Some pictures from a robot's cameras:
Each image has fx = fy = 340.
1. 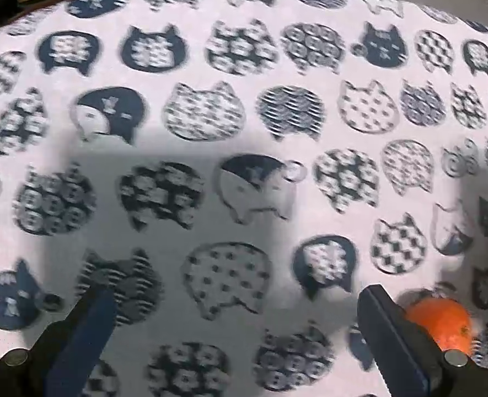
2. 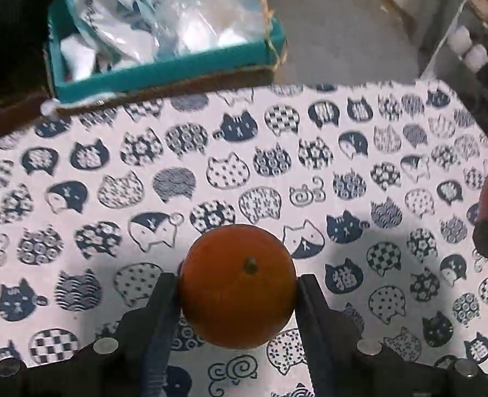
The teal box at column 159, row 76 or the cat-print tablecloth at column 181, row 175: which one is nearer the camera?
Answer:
Pretty sure it's the cat-print tablecloth.
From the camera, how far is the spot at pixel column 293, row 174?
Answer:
Looks like 34.3 cm.
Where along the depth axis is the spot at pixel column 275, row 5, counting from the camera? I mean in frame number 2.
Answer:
Depth: 122.9 cm.
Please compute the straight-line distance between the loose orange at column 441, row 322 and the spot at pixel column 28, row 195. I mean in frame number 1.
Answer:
My estimate is 20.9 cm.
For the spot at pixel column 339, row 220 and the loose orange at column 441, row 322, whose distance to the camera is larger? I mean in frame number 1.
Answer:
Looks like the spot at pixel column 339, row 220.
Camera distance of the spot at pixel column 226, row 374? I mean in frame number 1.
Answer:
The camera is 14.4 cm from the spot at pixel column 226, row 374.
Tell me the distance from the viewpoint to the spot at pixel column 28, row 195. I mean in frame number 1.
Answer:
Close to 13.8 cm.
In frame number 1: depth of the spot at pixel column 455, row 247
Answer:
It's about 18.8 cm away.
